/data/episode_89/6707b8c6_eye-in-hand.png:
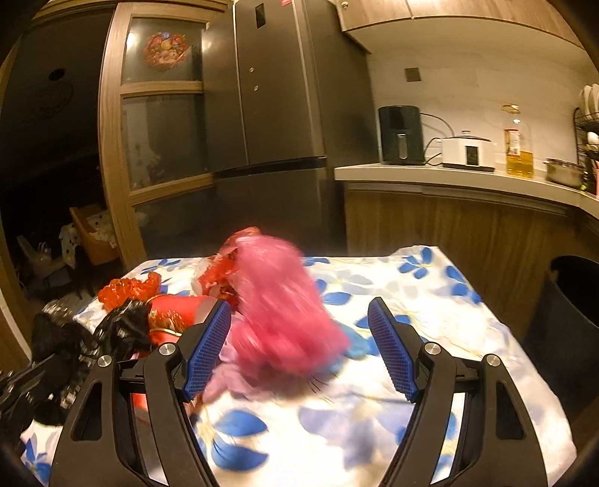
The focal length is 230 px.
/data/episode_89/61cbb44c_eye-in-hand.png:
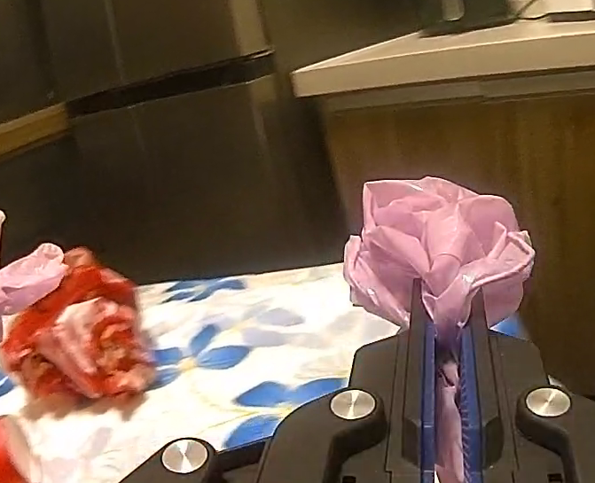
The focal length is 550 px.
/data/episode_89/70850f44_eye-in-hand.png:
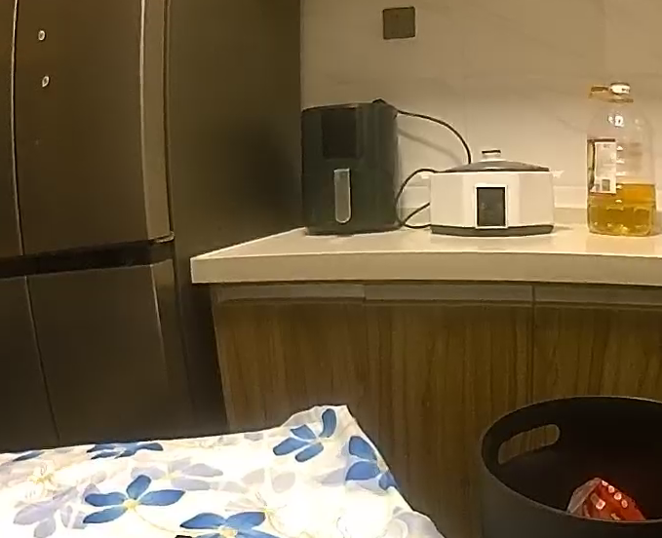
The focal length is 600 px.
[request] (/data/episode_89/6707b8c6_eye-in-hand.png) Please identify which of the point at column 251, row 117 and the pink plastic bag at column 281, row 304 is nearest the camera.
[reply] the pink plastic bag at column 281, row 304
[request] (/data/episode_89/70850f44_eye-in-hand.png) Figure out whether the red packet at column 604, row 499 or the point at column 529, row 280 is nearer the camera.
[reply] the red packet at column 604, row 499
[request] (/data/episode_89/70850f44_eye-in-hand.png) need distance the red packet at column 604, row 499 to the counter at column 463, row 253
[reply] 54.7 centimetres
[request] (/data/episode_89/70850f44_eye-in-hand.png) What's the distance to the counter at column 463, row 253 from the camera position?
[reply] 98.8 centimetres
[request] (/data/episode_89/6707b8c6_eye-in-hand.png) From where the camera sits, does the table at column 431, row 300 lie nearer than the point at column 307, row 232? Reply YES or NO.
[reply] YES
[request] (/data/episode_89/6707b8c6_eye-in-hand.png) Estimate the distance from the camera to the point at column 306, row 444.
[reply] 13.2 centimetres
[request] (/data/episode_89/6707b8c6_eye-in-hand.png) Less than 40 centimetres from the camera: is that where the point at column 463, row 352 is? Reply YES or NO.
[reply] YES
